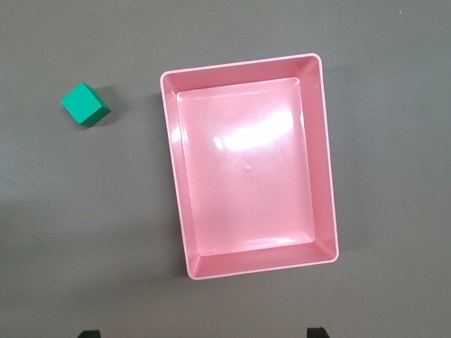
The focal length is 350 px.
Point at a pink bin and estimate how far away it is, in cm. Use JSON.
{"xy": [248, 126], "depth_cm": 61.6}
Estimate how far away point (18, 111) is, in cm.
60.9
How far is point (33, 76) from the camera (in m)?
0.60
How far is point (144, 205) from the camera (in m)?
0.63
